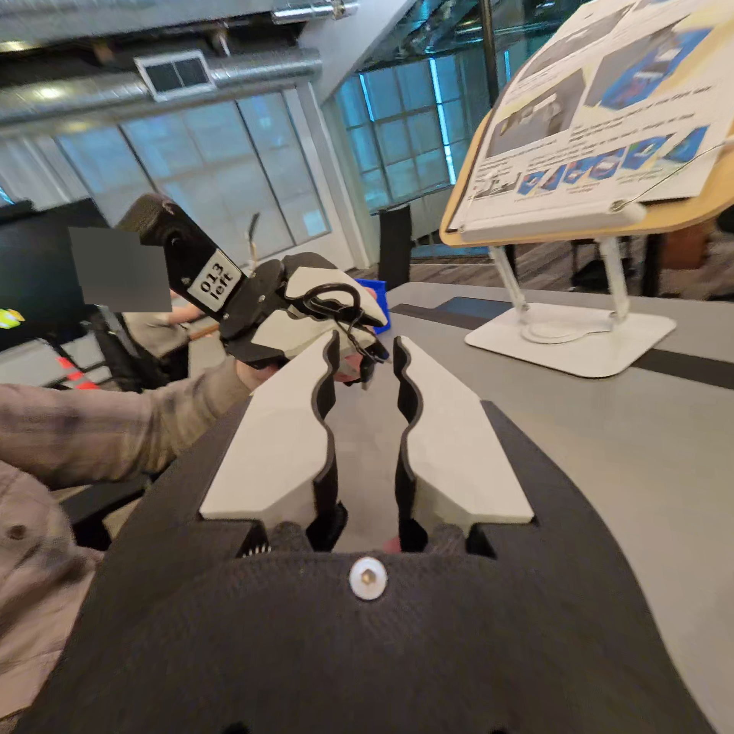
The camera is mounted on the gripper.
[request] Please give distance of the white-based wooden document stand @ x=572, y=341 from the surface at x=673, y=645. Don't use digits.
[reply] thirty-four centimetres
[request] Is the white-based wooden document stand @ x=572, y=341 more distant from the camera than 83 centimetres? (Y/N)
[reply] N
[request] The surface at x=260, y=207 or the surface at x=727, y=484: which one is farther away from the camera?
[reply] the surface at x=260, y=207
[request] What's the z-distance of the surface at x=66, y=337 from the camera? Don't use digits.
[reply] three hundred six centimetres
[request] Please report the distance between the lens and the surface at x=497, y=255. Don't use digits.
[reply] forty-five centimetres
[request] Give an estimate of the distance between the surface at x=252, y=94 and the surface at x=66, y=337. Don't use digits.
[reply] four hundred one centimetres
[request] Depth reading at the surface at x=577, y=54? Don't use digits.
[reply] thirty-eight centimetres
